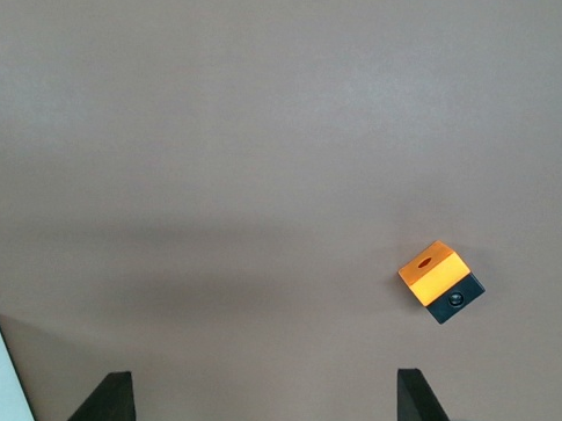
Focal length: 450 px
For this image, determine the depth of pixel (238, 84). [cm] 59.6 centimeters
please estimate depth for pixel (49, 412)
[cm] 67.7 centimeters
Guess how far pixel (301, 22) is from the lens. [cm] 58.0 centimeters
If I drew a straight line from pixel (301, 22) to pixel (238, 84), how long would it be? [cm] 11.4 centimeters
Tell me the distance from the viewpoint to pixel (446, 212). [cm] 60.1 centimeters
I want to know how far pixel (22, 338) is from the camera. [cm] 66.3 centimeters
How long would a straight line from pixel (49, 412) to pixel (146, 372) be? [cm] 16.5 centimeters
Please report the distance between the lens and pixel (146, 372). [cm] 66.0 centimeters
